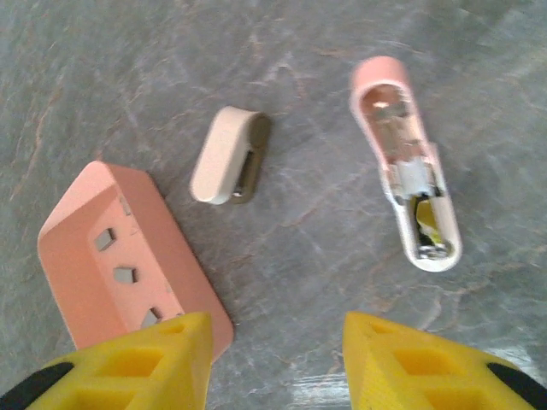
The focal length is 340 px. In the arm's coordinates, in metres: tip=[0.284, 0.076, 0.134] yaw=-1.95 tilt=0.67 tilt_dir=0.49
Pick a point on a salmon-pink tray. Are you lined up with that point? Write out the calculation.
Salmon-pink tray: pixel (80, 282)
Where the gripper would land, going straight down: (383, 254)
Offset right in the image ≈ -0.269 m
Offset up in the image ≈ -0.048 m
Image right, in the arm's axes = (cos(yaw), sin(yaw)) = (cos(-1.95), sin(-1.95)) = (-0.370, -0.929)
Image up, in the arm's axes = (-sin(yaw), cos(yaw)) = (0.929, -0.370)
Move = offset right × image right + offset up × image up = -0.269 × (-0.370, -0.929) + (-0.048) × (0.929, -0.370) = (0.055, 0.268) m
Target = tip + move = (0.284, 0.076) + (0.055, 0.268) = (0.339, 0.344) m
Length of the move = √(0.055² + 0.268²) = 0.274 m
Lined up (within 0.02 m)? 0.274 ≥ 0.02, so no
